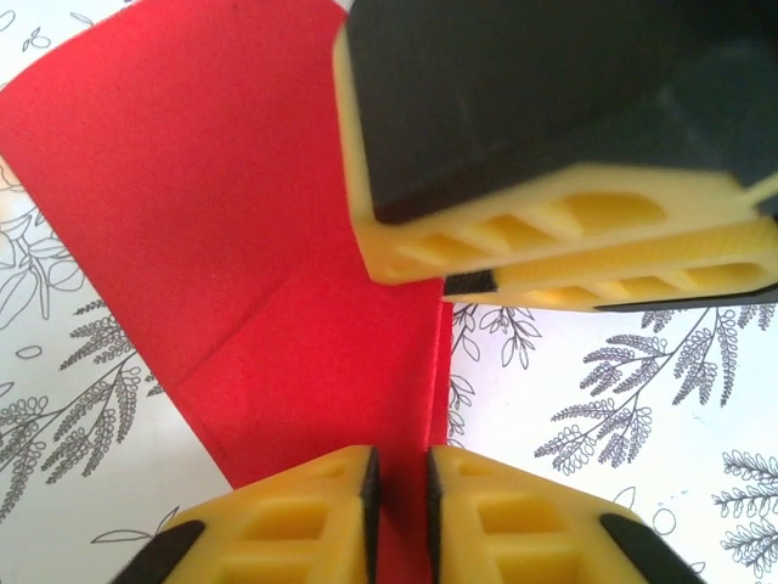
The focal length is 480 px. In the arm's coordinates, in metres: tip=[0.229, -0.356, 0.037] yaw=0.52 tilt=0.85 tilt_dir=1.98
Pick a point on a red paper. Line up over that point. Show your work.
Red paper: pixel (172, 139)
Where the gripper would land: (395, 469)
Error right in the image ≈ -0.062 m
Error up in the image ≈ 0.087 m
Image right, in the arm's axes = (cos(yaw), sin(yaw)) = (cos(0.52), sin(0.52)) = (0.868, 0.497)
Image up, in the arm's axes = (-sin(yaw), cos(yaw)) = (-0.497, 0.868)
Move = error right · image right + error up · image up = -0.062 · (0.868, 0.497) + 0.087 · (-0.497, 0.868) = (-0.097, 0.045) m
Target = tip + move = (0.229, -0.356) + (-0.097, 0.045) = (0.132, -0.311) m
Distance to move = √((-0.097)² + 0.045²) = 0.107 m
Lined up before the move (within 0.02 m)? 0.107 ≥ 0.02, so no
